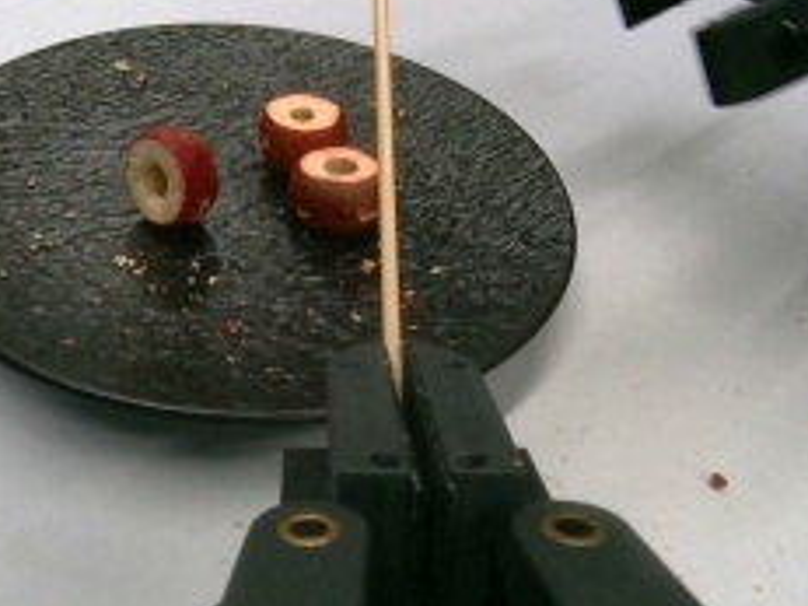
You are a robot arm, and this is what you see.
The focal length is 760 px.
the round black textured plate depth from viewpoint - 21 centimetres.
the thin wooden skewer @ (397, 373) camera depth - 11 centimetres.
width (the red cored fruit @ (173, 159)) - 3 centimetres.
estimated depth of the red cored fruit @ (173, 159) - 22 centimetres.
